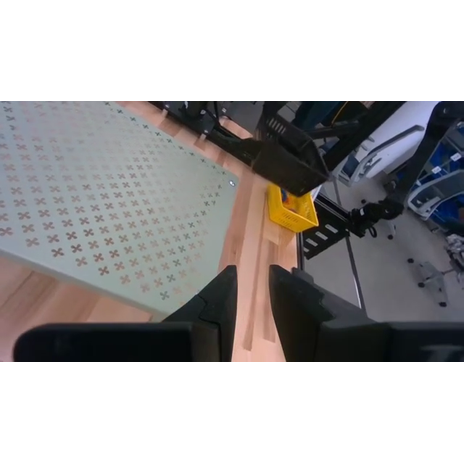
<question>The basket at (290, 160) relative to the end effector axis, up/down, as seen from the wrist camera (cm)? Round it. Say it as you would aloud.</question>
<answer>Four centimetres up.</answer>
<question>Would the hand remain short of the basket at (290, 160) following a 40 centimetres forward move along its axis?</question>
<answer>No.</answer>
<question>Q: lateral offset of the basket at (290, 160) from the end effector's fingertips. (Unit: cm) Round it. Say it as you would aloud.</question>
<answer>Seven centimetres right.</answer>
